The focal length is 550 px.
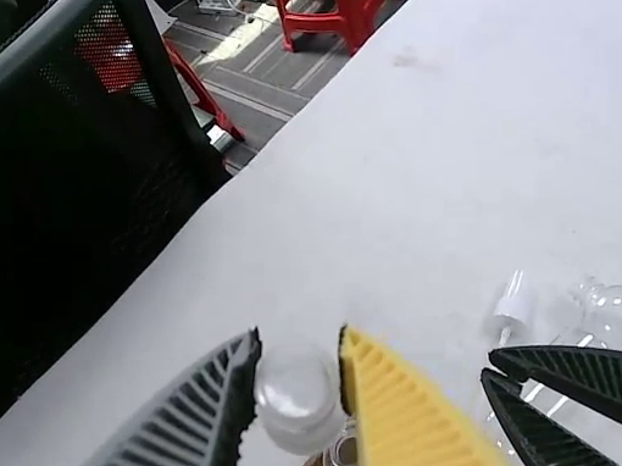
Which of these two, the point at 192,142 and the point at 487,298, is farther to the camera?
the point at 192,142

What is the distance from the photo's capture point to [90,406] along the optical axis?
449 mm

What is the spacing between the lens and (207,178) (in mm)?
679

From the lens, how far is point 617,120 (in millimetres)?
498

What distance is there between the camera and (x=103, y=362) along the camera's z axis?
47.2 cm

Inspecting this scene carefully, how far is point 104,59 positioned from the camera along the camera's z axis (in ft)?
1.659

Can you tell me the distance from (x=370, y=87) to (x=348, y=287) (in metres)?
0.259

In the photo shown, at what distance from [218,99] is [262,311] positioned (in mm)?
1667

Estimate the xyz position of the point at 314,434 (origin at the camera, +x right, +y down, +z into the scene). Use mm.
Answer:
(1, 46, 123)

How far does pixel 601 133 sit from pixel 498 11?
0.736 ft

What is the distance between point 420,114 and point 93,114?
323 millimetres

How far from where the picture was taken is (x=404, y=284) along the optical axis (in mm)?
447

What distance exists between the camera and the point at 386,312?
1.427 ft

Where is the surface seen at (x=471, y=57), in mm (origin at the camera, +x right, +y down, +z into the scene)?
(173, -189, 601)

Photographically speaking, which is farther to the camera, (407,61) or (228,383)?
(407,61)

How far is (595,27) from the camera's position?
22.95 inches

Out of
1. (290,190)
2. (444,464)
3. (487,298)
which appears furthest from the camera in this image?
(290,190)
